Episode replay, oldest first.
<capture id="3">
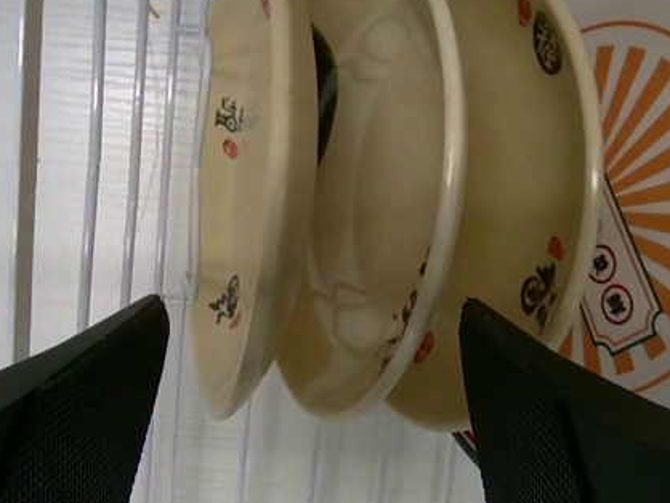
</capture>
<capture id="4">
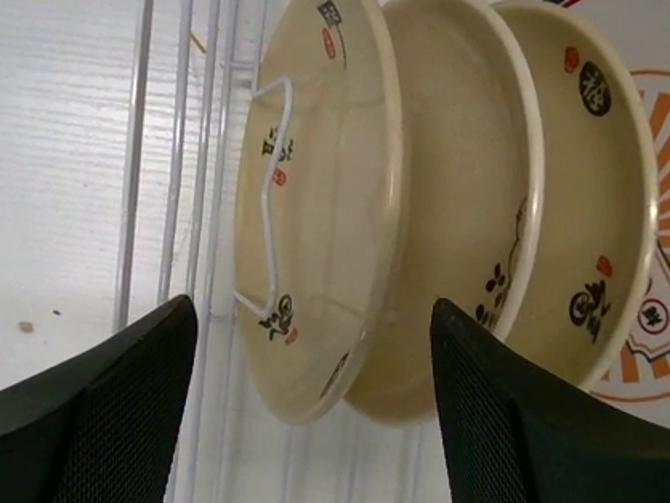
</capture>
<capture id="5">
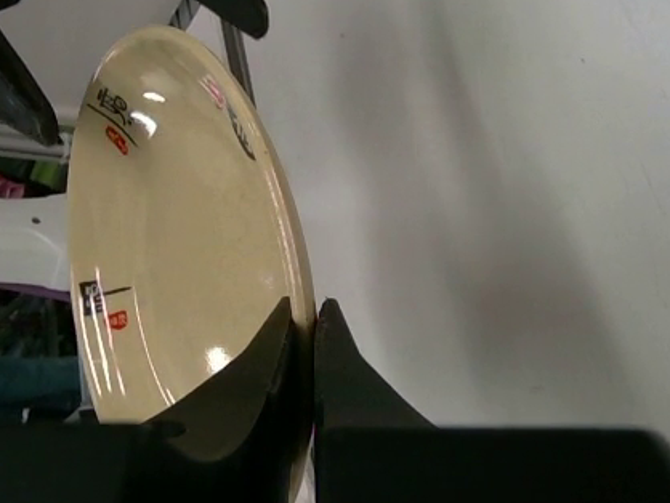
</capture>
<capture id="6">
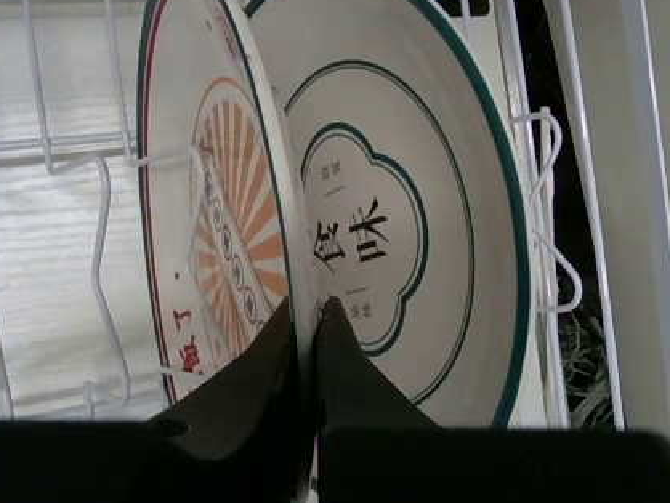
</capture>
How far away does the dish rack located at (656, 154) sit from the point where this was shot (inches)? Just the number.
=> 8.9
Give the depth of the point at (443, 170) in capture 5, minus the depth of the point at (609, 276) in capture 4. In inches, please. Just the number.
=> 8.1
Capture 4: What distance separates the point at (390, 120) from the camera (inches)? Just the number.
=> 6.4
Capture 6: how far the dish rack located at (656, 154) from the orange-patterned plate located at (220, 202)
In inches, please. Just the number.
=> 6.2
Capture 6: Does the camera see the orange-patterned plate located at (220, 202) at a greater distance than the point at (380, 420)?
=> yes
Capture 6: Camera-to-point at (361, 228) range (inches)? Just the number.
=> 8.1
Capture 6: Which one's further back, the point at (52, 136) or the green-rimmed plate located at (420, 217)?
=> point at (52, 136)
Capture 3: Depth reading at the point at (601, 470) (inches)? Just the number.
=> 2.7
